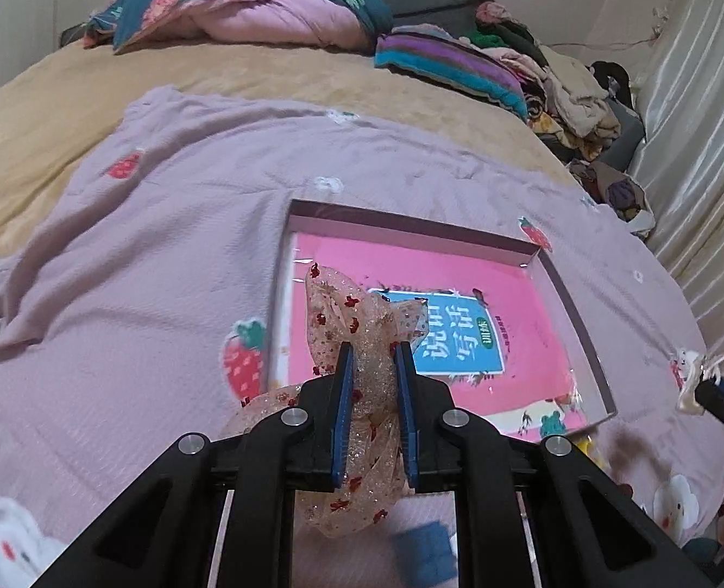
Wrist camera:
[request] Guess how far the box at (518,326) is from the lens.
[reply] 12.5 inches.
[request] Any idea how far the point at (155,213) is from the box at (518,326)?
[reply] 14.6 inches.
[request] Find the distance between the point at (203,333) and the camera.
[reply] 8.8 inches.
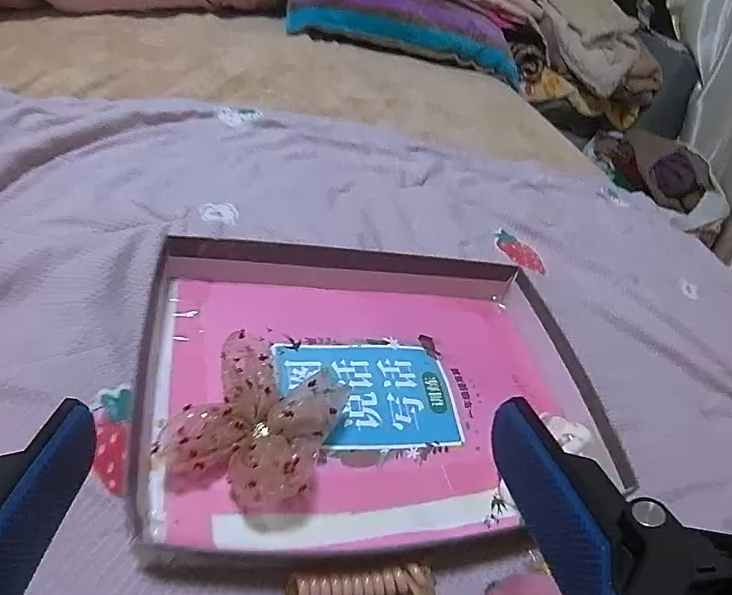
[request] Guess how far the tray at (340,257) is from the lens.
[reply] 15.4 inches.
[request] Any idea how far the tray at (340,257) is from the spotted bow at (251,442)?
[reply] 7.0 inches.
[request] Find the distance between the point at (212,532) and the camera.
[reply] 9.2 inches.
